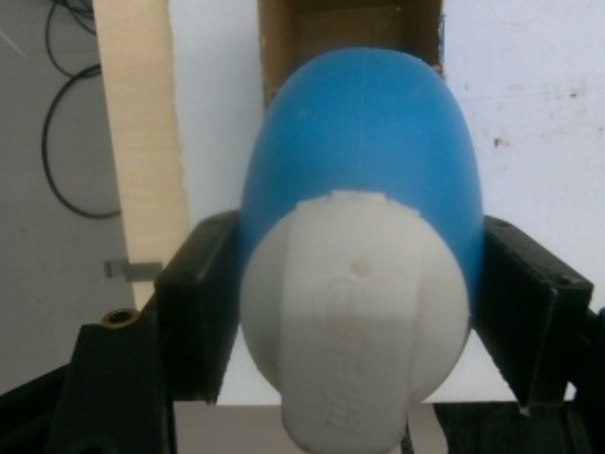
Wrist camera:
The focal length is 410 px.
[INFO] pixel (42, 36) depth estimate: 108.8 centimeters.
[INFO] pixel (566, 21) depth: 35.1 centimeters.
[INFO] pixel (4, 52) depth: 111.1 centimeters.
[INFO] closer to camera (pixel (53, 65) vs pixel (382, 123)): Pixel (382, 123).
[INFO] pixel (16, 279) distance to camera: 119.4 centimeters.
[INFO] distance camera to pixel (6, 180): 115.3 centimeters.
